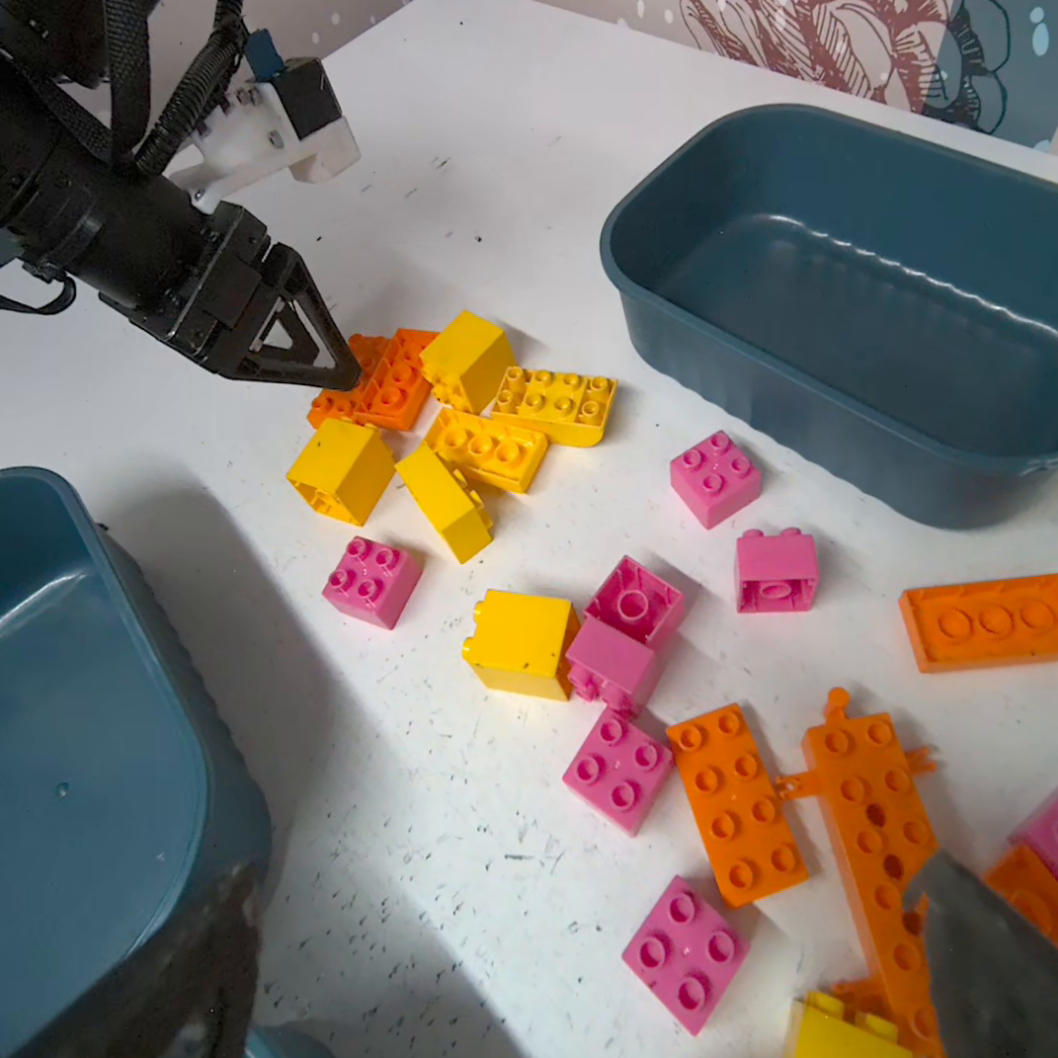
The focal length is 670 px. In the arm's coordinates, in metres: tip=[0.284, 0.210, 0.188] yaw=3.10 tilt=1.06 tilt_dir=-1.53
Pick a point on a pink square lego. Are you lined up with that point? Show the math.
Pink square lego: pixel (687, 953)
Spot straight below the gripper: (654, 952)
Offset right in the image ≈ 0.011 m
Offset up in the image ≈ -0.001 m
Image right, in the arm's axes = (cos(yaw), sin(yaw)) = (cos(3.10), sin(3.10)) = (-0.999, 0.042)
Image up, in the arm's axes = (-sin(yaw), cos(yaw)) = (-0.042, -0.999)
Move = offset right × image right + offset up × image up = 0.011 × (-0.999, 0.042) + (-0.001) × (-0.042, -0.999) = (-0.011, 0.001) m
Target = tip + move = (0.284, 0.210) + (-0.011, 0.001) = (0.273, 0.211) m
Length of the move = √((-0.011)² + 0.001²) = 0.011 m
Lined up (within 0.02 m)? 0.011 < 0.02, so yes
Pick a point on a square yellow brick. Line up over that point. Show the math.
Square yellow brick: pixel (344, 467)
Spot straight below the gripper: (654, 952)
Offset right in the image ≈ -0.143 m
Offset up in the image ≈ 0.194 m
Image right, in the arm's axes = (cos(yaw), sin(yaw)) = (cos(3.10), sin(3.10)) = (-0.999, 0.042)
Image up, in the arm's axes = (-sin(yaw), cos(yaw)) = (-0.042, -0.999)
Move = offset right × image right + offset up × image up = -0.143 × (-0.999, 0.042) + 0.194 × (-0.042, -0.999) = (0.135, -0.200) m
Target = tip + move = (0.284, 0.210) + (0.135, -0.200) = (0.419, 0.010) m
Length of the move = √(0.135² + (-0.200)²) = 0.241 m
Lined up to begin with (within 0.02 m)? 0.241 ≥ 0.02, so no
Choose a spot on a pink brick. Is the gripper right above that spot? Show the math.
Pink brick: pixel (620, 768)
Spot straight below the gripper: (654, 952)
Offset right in the image ≈ -0.009 m
Offset up in the image ≈ 0.057 m
Image right, in the arm's axes = (cos(yaw), sin(yaw)) = (cos(3.10), sin(3.10)) = (-0.999, 0.042)
Image up, in the arm's axes = (-sin(yaw), cos(yaw)) = (-0.042, -0.999)
Move = offset right × image right + offset up × image up = -0.009 × (-0.999, 0.042) + 0.057 × (-0.042, -0.999) = (0.007, -0.057) m
Target = tip + move = (0.284, 0.210) + (0.007, -0.057) = (0.291, 0.153) m
Length of the move = √(0.007² + (-0.057)²) = 0.057 m
Lined up (within 0.02 m)? 0.057 ≥ 0.02, so no
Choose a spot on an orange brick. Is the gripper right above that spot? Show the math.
Orange brick: pixel (989, 623)
Spot straight below the gripper: (654, 952)
Offset right in the image ≈ 0.143 m
Offset up in the image ≈ 0.106 m
Image right, in the arm's axes = (cos(yaw), sin(yaw)) = (cos(3.10), sin(3.10)) = (-0.999, 0.042)
Image up, in the arm's axes = (-sin(yaw), cos(yaw)) = (-0.042, -0.999)
Move = offset right × image right + offset up × image up = 0.143 × (-0.999, 0.042) + 0.106 × (-0.042, -0.999) = (-0.147, -0.100) m
Target = tip + move = (0.284, 0.210) + (-0.147, -0.100) = (0.137, 0.110) m
Length of the move = √((-0.147)² + (-0.100)²) = 0.178 m
Lined up (within 0.02 m)? 0.178 ≥ 0.02, so no
